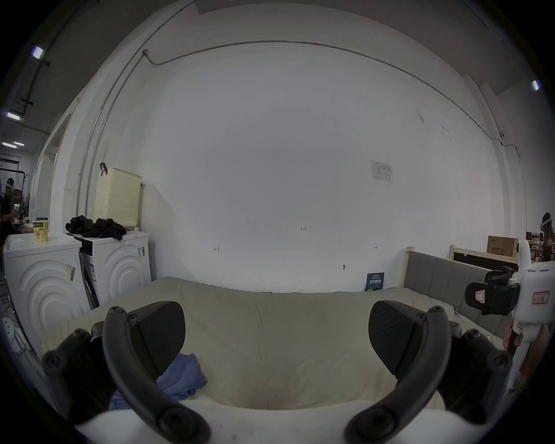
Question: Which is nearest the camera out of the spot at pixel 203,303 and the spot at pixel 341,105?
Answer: spot at pixel 203,303

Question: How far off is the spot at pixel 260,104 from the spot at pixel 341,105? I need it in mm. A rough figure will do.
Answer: 722

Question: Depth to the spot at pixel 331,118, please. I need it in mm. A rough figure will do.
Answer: 1166

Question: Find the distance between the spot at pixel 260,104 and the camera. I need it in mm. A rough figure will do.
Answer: 1179

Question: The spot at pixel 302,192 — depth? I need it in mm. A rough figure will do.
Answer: 1180

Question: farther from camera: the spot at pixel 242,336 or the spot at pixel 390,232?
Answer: spot at pixel 390,232

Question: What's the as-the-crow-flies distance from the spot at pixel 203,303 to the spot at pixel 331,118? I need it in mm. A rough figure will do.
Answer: 1655

